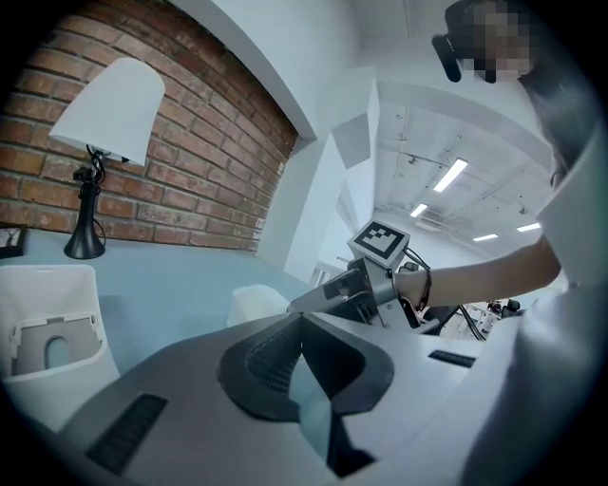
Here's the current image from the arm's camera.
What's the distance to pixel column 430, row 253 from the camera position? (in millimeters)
Pixel column 430, row 253 sits about 3969 mm away.

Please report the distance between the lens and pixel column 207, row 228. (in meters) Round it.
Estimated at 0.48 m.

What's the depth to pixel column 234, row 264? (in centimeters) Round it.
It's 46 cm away.

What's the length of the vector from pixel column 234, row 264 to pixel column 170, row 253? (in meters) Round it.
My estimate is 0.20 m.

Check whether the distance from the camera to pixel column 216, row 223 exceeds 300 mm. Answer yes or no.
yes

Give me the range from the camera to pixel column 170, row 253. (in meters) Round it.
0.32 m.

